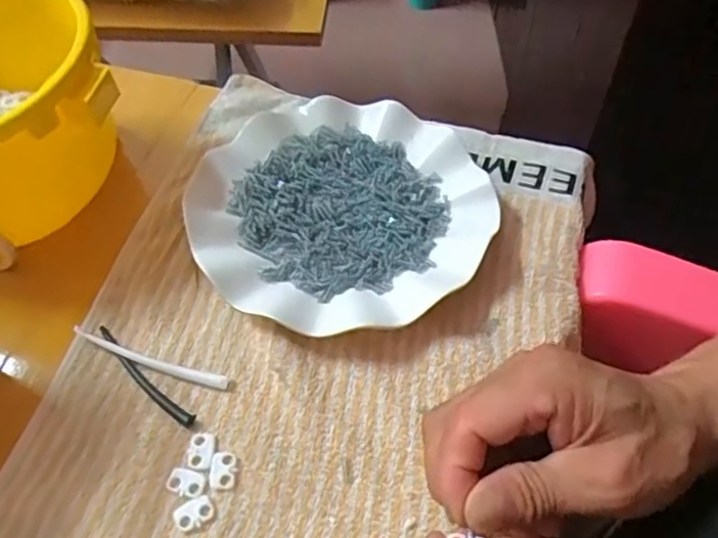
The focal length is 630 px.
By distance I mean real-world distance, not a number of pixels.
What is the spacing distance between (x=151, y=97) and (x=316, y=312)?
9.60 inches

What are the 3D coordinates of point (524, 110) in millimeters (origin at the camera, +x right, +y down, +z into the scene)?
(298, -285, 1142)

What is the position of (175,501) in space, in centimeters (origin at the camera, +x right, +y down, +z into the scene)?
(-8.9, 11.3, 30.8)

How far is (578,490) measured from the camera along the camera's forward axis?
0.25 m

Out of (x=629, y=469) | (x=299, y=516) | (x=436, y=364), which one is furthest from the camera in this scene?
(x=436, y=364)

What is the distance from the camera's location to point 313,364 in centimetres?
35.1

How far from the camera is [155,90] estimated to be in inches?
19.26

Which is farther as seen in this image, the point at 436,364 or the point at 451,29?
the point at 451,29

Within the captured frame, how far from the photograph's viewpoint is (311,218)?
0.40 meters

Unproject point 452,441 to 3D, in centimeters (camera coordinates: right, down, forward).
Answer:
(3.8, 7.0, 25.9)

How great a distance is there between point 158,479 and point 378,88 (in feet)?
3.80

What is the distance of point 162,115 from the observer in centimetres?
48.1

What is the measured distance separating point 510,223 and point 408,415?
0.14 metres

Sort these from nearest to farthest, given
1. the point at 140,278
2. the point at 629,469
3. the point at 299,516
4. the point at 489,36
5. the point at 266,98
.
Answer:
the point at 629,469 → the point at 299,516 → the point at 140,278 → the point at 266,98 → the point at 489,36

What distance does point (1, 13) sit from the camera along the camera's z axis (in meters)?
0.50

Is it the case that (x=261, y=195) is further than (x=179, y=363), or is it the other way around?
(x=261, y=195)

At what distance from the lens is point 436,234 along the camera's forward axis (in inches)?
15.26

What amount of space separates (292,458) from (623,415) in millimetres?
159

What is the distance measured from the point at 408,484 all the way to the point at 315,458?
4.8 centimetres

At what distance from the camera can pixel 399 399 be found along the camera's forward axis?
339 millimetres

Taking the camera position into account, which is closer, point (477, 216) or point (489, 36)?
point (477, 216)

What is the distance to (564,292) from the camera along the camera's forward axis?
37.9cm

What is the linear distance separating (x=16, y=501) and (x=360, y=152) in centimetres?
28.1
